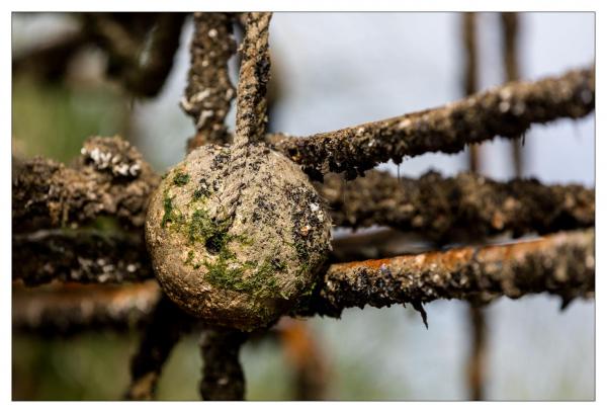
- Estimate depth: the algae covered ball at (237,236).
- Around 59.7 cm.
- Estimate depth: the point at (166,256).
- Around 61.3 cm.
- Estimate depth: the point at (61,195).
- Around 71.7 cm.
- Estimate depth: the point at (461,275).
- Around 56.0 cm.
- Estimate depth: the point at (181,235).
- Around 60.5 cm.
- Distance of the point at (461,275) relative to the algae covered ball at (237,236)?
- Around 12.4 cm.
